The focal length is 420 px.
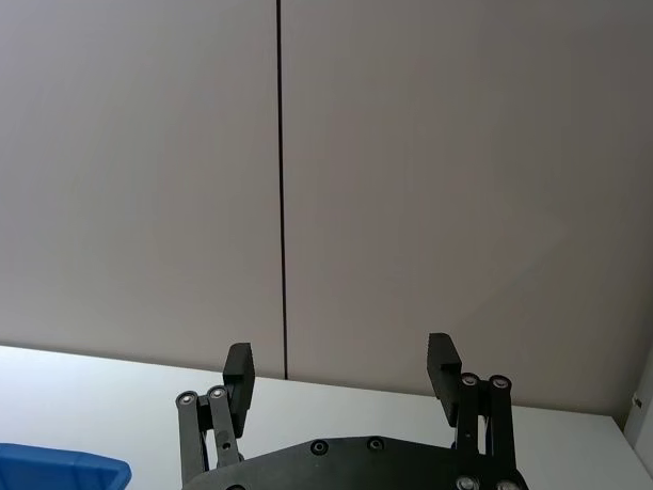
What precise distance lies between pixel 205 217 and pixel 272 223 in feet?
0.29

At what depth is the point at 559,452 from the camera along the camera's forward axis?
475 millimetres

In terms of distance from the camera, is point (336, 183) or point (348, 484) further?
point (336, 183)

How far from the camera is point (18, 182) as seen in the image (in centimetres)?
55.3

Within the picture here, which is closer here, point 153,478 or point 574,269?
point 153,478

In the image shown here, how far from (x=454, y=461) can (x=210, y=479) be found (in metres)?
0.06

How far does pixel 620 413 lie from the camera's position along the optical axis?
0.52 metres

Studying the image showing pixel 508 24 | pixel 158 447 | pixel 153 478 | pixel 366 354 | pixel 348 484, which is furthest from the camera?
pixel 366 354

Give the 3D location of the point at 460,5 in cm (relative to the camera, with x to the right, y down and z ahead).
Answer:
(12.8, -22.9, 39.9)

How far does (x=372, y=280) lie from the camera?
0.52 metres

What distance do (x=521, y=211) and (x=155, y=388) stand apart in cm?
50.6

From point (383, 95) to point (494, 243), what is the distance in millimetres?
207

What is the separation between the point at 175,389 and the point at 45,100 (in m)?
0.40

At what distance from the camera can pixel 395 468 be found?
0.348ft

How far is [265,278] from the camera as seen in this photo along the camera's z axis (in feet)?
1.78

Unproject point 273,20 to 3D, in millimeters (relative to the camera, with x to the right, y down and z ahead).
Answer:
(-55, -233, 434)

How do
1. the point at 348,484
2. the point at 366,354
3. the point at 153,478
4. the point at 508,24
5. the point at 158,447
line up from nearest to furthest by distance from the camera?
the point at 348,484, the point at 508,24, the point at 153,478, the point at 158,447, the point at 366,354

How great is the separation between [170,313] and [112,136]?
0.805ft

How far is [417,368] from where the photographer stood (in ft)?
1.82

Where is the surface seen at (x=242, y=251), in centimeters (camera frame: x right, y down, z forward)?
(-10.6, 0.8, 53.5)

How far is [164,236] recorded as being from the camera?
1.791 feet

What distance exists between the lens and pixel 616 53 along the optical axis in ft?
1.28
